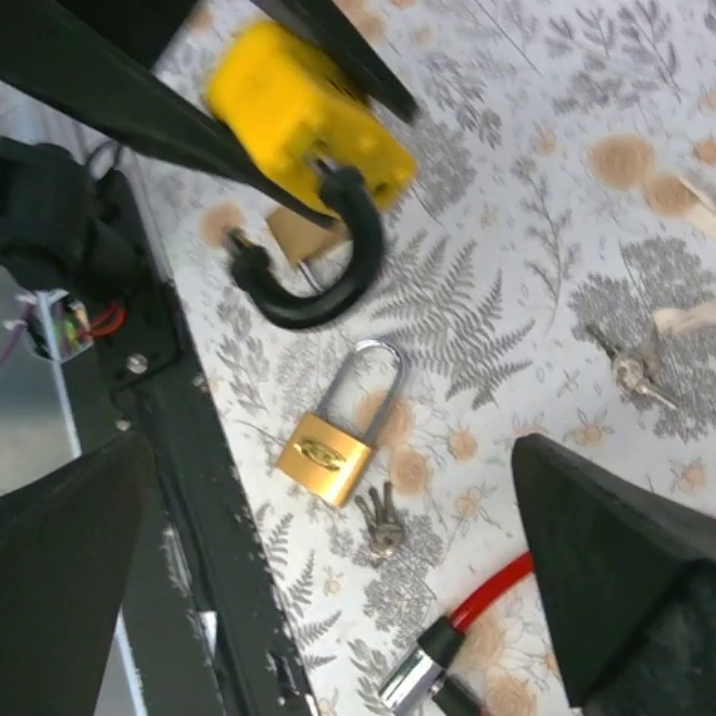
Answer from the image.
would 20 mm of forward travel leave the gripper short of the yellow block-shaped plastic padlock @ x=284, y=97
True or false? True
How far must I translate sideways so my jaws align with the small key @ x=384, y=525, in millimeters? Digits only. Use signs: + is right. 32
Sideways adjustment for the yellow block-shaped plastic padlock @ x=284, y=97, in millimeters? Digits only. Use signs: + is right. -11
Left/right offset of the brass padlock @ x=322, y=461 with respect to the end effector, in millimeters? Digits only. Use signs: + is right. -8
Suppose you drive the end effector forward by 300 mm. Would you still come up short of the brass padlock @ x=322, y=461? True or false? False
